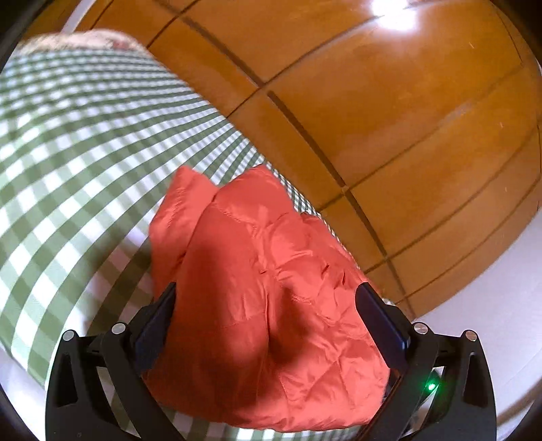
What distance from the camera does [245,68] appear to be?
435 mm

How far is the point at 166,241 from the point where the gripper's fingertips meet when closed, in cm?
9.3

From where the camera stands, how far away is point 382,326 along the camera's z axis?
7.6cm

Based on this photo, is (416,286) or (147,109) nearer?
(147,109)

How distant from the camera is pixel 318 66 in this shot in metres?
0.421

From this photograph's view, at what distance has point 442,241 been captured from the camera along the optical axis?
0.730 metres

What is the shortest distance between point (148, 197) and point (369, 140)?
0.587m

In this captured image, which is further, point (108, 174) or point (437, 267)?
point (437, 267)

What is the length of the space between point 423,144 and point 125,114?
2.555 feet

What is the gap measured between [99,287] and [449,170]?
3.106ft

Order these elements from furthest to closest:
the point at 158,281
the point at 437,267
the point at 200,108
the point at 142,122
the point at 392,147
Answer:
the point at 437,267 > the point at 392,147 > the point at 200,108 > the point at 142,122 > the point at 158,281

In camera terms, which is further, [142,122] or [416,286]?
[416,286]

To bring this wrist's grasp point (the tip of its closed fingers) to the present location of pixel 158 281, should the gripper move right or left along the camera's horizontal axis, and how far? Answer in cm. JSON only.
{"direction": "left", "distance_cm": 8.7}

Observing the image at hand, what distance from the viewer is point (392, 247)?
29.16 inches

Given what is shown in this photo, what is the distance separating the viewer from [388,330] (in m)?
0.072

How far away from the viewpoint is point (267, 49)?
1.310ft

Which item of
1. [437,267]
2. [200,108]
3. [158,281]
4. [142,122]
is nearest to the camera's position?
[158,281]

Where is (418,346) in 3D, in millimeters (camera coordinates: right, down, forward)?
(54, 43, 55)

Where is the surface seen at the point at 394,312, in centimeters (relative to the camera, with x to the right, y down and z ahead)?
(5.4, 3.7, 7.7)

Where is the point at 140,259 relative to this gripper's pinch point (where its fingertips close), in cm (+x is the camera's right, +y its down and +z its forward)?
(-10.5, -1.2, 1.1)

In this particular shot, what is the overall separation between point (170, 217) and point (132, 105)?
0.660 ft

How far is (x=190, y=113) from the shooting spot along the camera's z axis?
0.347m

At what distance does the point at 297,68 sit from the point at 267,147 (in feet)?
0.806

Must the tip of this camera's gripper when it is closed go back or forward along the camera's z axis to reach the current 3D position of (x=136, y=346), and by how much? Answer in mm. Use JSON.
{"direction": "back", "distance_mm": 75}

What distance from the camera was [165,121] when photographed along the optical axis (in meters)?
0.261

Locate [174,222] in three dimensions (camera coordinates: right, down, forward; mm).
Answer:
(-83, -7, 164)

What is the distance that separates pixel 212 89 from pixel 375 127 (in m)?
0.473
